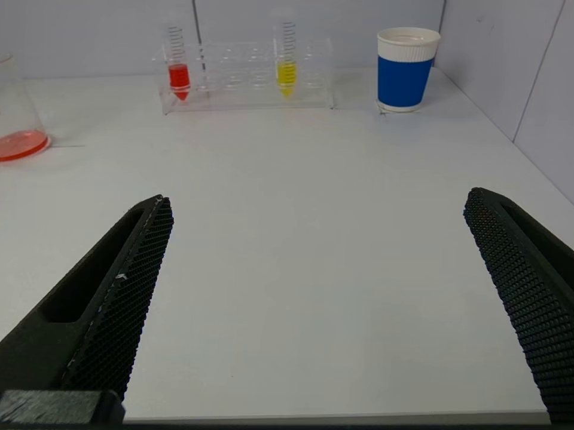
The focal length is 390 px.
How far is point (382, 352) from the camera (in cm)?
24.0
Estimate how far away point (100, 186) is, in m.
0.400
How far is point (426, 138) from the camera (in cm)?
46.1
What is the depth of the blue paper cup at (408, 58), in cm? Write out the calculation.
Actual size ≈ 11.0 cm
Opposite edges: (408, 27), (408, 111)
Apparent size = 111 − 27 = 84 px
Distance = focal length × actual size / apparent size = 390 × 11.0 / 84 = 51.1 cm
